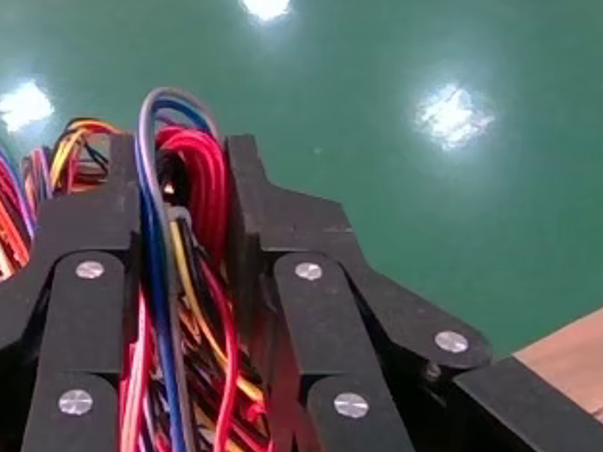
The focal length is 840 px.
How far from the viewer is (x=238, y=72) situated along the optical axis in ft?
6.754

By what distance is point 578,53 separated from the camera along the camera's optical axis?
193.8 centimetres

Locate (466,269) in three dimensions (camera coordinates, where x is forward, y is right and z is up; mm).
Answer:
(1559, 278, -72)

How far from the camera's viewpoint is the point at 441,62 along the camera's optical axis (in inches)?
77.71

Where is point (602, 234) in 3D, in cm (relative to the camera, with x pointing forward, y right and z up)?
(158.2, 50.7, -1.0)

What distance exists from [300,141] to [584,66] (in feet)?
2.023

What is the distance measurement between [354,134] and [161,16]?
77.9 cm

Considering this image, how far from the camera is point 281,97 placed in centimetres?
196.9

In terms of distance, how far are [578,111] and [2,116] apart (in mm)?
1347

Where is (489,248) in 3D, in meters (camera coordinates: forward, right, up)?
(1.590, 0.324, -0.036)

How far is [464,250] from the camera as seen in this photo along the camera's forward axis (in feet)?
5.216

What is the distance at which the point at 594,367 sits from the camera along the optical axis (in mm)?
348

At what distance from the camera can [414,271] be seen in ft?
5.158

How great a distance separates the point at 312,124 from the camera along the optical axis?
74.18 inches

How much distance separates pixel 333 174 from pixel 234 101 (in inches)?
14.24

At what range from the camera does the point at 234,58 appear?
2.106 meters
